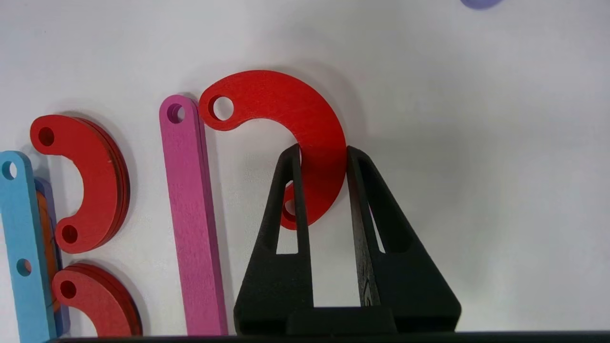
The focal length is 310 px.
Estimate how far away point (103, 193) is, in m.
0.15
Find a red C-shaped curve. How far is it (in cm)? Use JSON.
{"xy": [295, 102], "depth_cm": 12.0}
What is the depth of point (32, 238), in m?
0.15
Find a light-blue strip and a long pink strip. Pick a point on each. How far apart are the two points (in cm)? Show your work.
Light-blue strip: pixel (21, 247), depth: about 15.7 cm
Long pink strip: pixel (190, 214), depth: about 14.2 cm
Gap across the image: about 9.5 cm
Depth gap = 15.7 - 14.2 = 1.5 cm
Straight-line distance = sqrt(gap across the image^2 + depth gap^2) = sqrt(9.5^2 + 1.5^2) = 9.6 cm
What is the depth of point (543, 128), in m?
0.11
